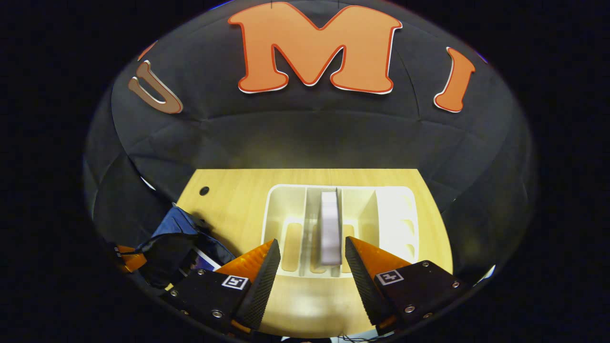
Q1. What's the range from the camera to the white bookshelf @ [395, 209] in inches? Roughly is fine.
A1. 12

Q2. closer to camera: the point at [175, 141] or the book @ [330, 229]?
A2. book @ [330, 229]

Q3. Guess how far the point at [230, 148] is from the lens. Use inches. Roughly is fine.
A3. 20

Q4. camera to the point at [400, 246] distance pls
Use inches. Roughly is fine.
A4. 10

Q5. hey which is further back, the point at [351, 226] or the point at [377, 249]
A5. point at [351, 226]

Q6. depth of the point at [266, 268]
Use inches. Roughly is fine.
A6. 4

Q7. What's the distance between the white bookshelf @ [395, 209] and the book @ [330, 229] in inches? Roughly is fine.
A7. 7

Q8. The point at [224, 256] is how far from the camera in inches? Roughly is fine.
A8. 13

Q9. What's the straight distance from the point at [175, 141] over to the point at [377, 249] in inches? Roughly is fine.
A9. 27

